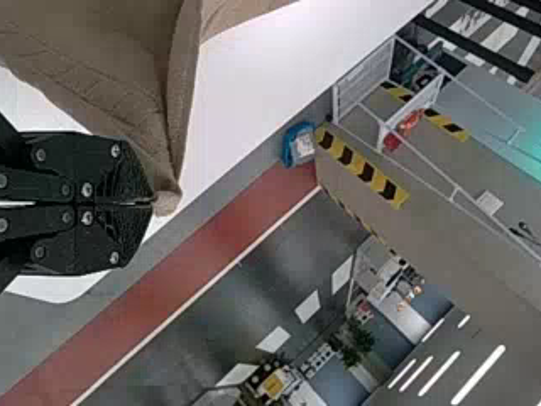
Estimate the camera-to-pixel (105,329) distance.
2.51m

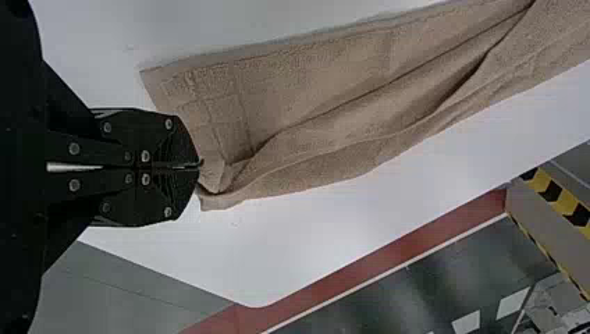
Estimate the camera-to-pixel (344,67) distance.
0.28m

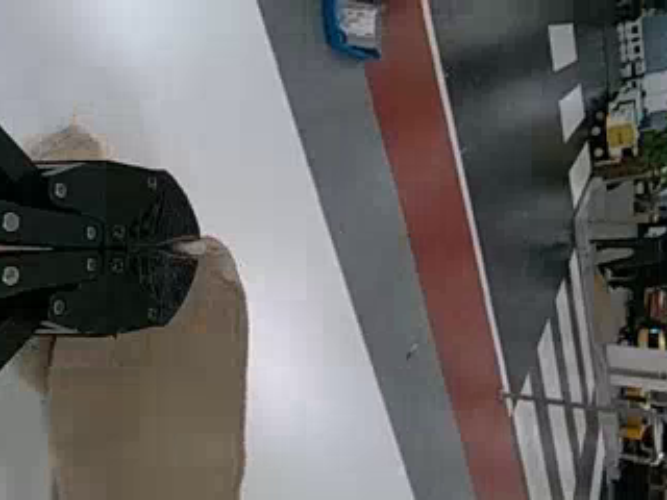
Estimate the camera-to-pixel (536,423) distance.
4.09m

